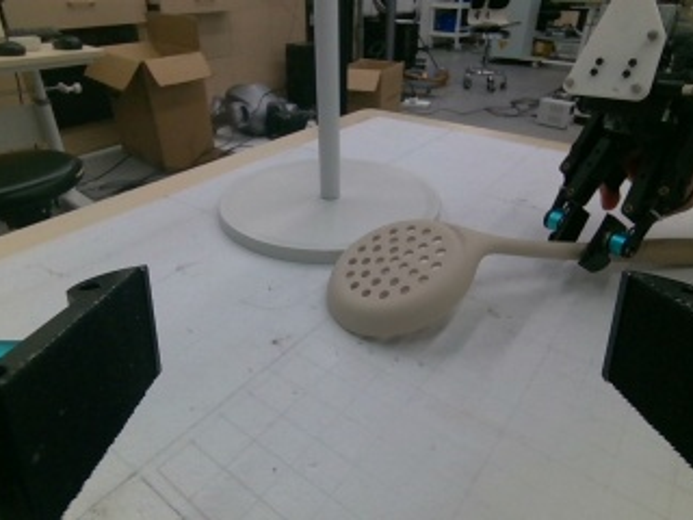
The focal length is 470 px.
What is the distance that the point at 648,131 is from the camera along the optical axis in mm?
310

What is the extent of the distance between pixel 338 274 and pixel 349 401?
9.8 cm

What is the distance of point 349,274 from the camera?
320mm

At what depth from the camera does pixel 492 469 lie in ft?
0.72

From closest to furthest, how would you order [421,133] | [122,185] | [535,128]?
[421,133] → [122,185] → [535,128]

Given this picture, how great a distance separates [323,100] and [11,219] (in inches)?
39.48

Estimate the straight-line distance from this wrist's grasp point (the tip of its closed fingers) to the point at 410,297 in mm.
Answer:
170

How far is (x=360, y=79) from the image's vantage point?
2558 millimetres

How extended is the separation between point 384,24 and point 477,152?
323.3 centimetres

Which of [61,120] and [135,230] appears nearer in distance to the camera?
[135,230]

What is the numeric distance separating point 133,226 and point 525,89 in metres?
3.91

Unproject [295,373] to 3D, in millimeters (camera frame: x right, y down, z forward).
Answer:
(-29, 65, 270)

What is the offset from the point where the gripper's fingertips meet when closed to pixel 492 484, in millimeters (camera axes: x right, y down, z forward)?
(60, 94, 100)

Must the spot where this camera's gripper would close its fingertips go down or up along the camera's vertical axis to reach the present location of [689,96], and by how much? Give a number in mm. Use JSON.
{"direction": "up", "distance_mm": 109}

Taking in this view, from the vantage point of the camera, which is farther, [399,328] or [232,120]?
[232,120]

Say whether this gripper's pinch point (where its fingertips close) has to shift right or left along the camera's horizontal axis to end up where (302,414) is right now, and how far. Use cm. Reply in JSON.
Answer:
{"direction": "left", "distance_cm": 3.0}

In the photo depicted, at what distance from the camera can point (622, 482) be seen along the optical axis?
0.708ft

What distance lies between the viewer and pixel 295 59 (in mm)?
2976

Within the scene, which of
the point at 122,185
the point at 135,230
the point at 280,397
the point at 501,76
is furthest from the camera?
the point at 501,76

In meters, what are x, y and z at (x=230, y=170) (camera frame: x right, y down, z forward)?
(-0.136, -0.106, 0.549)

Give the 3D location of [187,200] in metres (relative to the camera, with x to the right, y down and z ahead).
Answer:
(-0.162, -0.061, 0.473)

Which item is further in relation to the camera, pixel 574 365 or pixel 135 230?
pixel 135 230

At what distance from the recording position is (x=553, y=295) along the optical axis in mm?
340

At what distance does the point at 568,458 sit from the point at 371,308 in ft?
0.42

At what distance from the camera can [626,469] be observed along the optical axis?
222 mm

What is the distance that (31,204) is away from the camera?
1044 millimetres

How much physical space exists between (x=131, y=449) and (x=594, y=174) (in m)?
0.35
